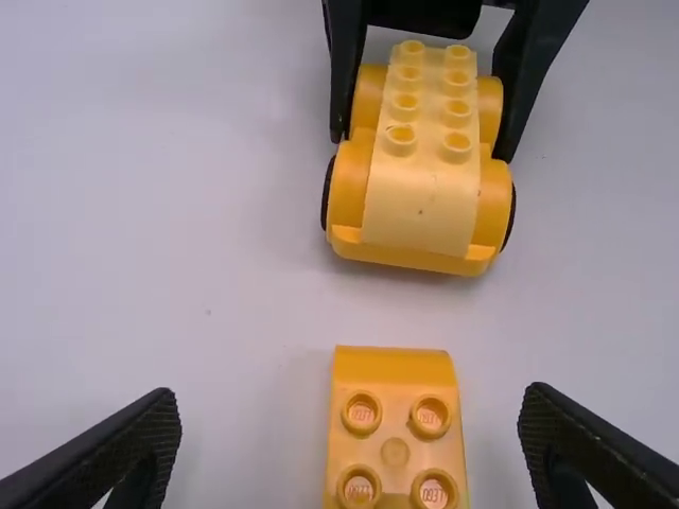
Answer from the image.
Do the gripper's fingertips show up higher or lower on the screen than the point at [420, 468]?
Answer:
higher
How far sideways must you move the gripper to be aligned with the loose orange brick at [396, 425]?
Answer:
right: 1.1 centimeters
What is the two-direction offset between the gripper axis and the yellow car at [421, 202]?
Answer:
right: 2.1 centimeters / up: 3.4 centimeters
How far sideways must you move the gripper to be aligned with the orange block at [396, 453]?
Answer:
right: 1.0 centimeters
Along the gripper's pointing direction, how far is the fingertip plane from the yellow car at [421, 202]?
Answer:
roughly 4.6 centimeters
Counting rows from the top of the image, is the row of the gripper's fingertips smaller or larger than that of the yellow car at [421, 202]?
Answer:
larger
